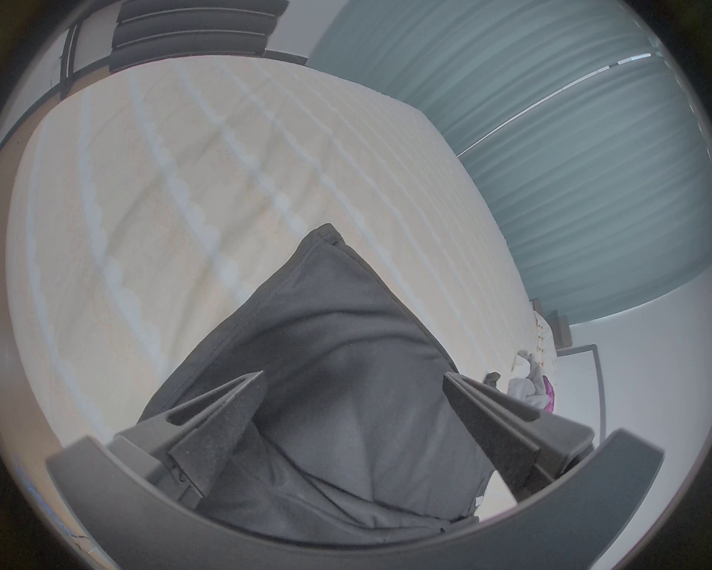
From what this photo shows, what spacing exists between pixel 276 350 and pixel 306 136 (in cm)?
27.2

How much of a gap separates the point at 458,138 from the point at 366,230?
4.472ft

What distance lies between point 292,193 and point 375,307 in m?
0.145

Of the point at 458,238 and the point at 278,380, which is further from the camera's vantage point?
the point at 458,238

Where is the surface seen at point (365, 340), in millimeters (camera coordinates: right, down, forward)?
(10, 52, 180)

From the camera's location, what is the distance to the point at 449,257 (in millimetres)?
357

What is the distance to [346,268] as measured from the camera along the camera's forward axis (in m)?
0.184

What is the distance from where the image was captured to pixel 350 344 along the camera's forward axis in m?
0.170

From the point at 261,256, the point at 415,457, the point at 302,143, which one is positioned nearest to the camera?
the point at 261,256

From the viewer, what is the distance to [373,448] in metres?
0.151

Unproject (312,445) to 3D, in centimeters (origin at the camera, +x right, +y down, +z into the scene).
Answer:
(-3.3, 12.6, 12.3)

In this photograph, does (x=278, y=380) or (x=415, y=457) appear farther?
(x=415, y=457)

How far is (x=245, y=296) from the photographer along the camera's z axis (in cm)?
13.4

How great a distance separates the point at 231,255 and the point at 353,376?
0.144 m

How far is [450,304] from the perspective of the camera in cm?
30.6

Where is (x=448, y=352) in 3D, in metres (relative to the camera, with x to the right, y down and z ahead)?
(0.143, 0.102, 0.267)

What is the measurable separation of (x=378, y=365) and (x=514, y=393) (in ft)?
1.679

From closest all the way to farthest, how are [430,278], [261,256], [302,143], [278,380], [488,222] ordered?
[278,380]
[261,256]
[302,143]
[430,278]
[488,222]

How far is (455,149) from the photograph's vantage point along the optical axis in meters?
1.045

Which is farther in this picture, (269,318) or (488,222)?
(488,222)

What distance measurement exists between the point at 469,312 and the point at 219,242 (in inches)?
15.99

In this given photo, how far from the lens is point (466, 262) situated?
1.351 feet

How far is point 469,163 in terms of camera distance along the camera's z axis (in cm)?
105.2
